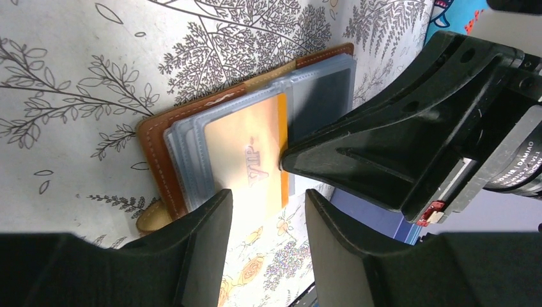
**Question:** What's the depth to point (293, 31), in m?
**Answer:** 0.16 metres or so.

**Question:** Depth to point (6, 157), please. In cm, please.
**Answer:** I'd estimate 8 centimetres.

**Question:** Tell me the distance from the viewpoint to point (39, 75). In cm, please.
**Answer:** Around 8 centimetres.

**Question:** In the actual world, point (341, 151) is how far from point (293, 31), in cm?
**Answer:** That's roughly 7 centimetres.

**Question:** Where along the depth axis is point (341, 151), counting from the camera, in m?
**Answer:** Estimated at 0.16 metres.

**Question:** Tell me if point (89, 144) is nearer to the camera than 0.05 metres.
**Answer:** no

